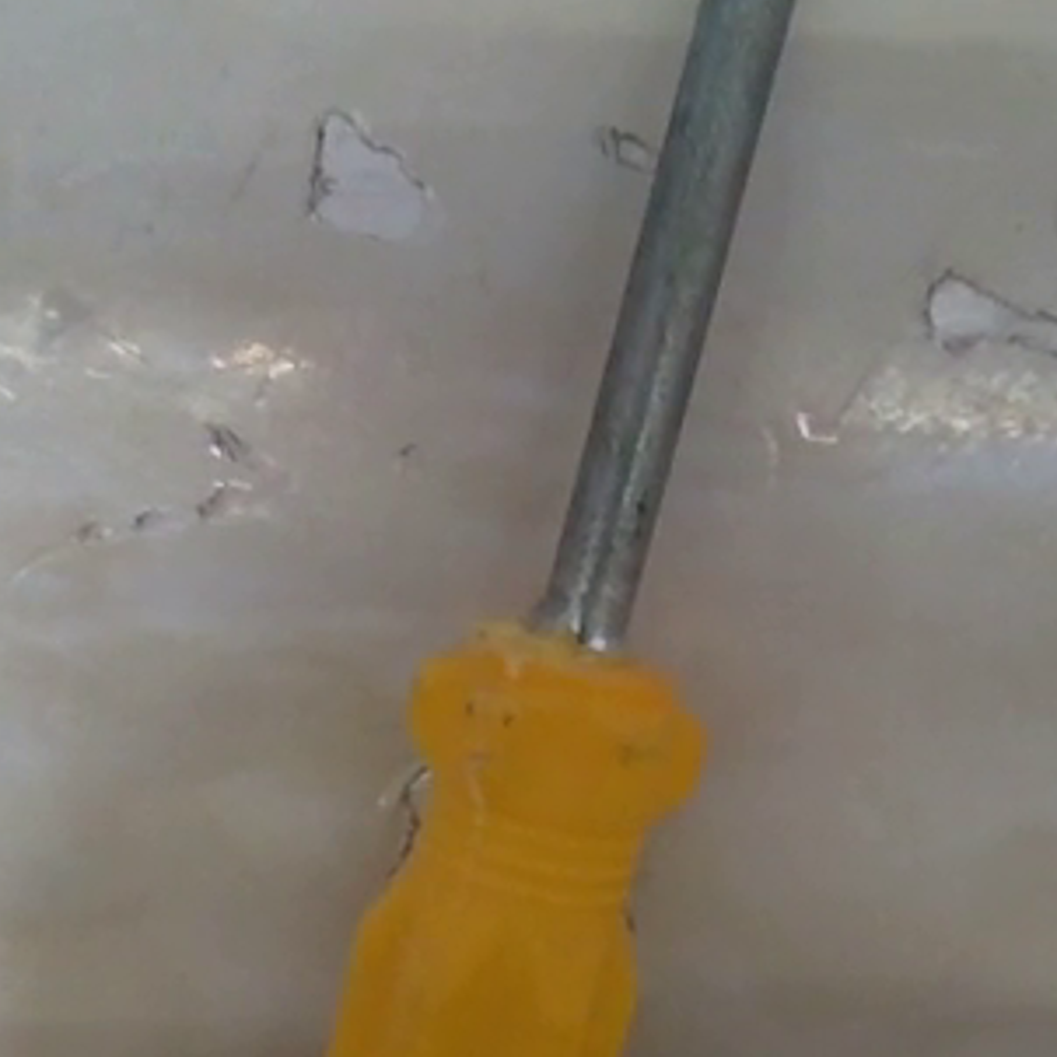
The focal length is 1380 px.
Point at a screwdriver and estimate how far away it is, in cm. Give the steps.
Position in the image: (488, 992)
Edge pixels: (432, 662), (697, 727)
Size in pixels = sqrt((697 - 432)**2 + (727 - 662)**2) = 273 px
Actual size ~ 1.6 cm
Distance = focal length * actual size / size in pixels = 1380 * 1.6 / 273 = 8.1 cm
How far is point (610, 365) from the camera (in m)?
0.08
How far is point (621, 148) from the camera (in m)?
0.08
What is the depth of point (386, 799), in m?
0.09
